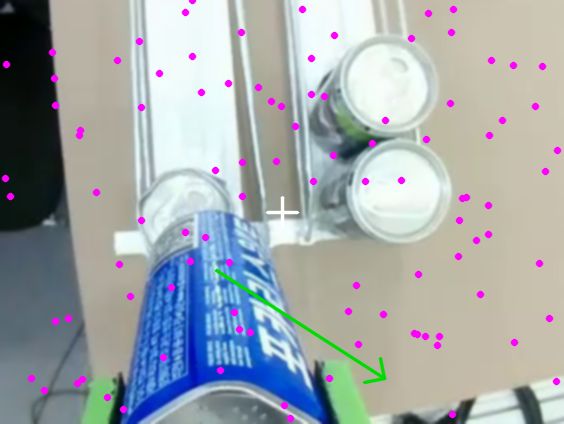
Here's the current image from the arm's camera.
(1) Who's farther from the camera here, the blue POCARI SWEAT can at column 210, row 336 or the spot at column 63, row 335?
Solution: The spot at column 63, row 335.
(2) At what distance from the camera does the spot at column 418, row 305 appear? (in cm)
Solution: 45.6 cm.
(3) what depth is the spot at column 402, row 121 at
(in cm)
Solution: 30.9 cm.
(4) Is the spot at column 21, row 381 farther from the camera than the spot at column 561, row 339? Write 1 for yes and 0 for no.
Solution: 1
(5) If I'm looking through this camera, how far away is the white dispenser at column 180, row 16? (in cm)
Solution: 44.0 cm.
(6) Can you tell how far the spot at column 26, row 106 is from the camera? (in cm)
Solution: 92.5 cm.
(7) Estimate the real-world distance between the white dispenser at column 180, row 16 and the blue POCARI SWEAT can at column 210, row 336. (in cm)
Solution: 36.5 cm.
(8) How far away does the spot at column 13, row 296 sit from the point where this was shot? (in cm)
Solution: 131.3 cm.
